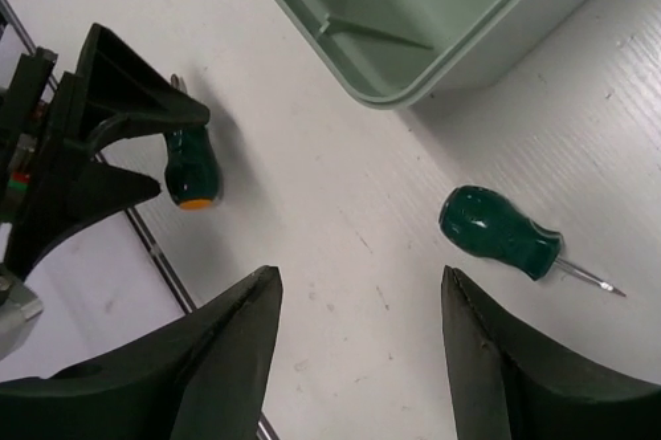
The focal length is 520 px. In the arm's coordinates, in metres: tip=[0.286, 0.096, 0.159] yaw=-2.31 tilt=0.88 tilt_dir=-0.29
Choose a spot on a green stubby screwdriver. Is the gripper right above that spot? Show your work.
Green stubby screwdriver: pixel (480, 220)
Going straight down, the gripper lands at: (482, 231)
Error right in the image ≈ -0.002 m
Error up in the image ≈ 0.005 m
Image right, in the arm's axes = (cos(yaw), sin(yaw)) = (cos(-2.31), sin(-2.31)) = (-0.674, -0.739)
Image up, in the arm's axes = (-sin(yaw), cos(yaw)) = (0.739, -0.674)
Move = error right × image right + error up × image up = -0.002 × (-0.674, -0.739) + 0.005 × (0.739, -0.674) = (0.005, -0.002) m
Goal = tip + move = (0.286, 0.096) + (0.005, -0.002) = (0.291, 0.094) m
Length of the move = √(0.005² + (-0.002)²) = 0.005 m
Lined up (within 0.02 m)? 0.005 < 0.02, so yes
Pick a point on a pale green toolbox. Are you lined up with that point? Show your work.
Pale green toolbox: pixel (427, 8)
Going straight down, the gripper lands at: (482, 231)
Error right in the image ≈ -0.041 m
Error up in the image ≈ 0.115 m
Image right, in the arm's axes = (cos(yaw), sin(yaw)) = (cos(-2.31), sin(-2.31)) = (-0.674, -0.739)
Image up, in the arm's axes = (-sin(yaw), cos(yaw)) = (0.739, -0.674)
Move = error right × image right + error up × image up = -0.041 × (-0.674, -0.739) + 0.115 × (0.739, -0.674) = (0.113, -0.047) m
Goal = tip + move = (0.286, 0.096) + (0.113, -0.047) = (0.399, 0.049) m
Length of the move = √(0.113² + (-0.047)²) = 0.122 m
Lined up (within 0.02 m)? 0.122 ≥ 0.02, so no
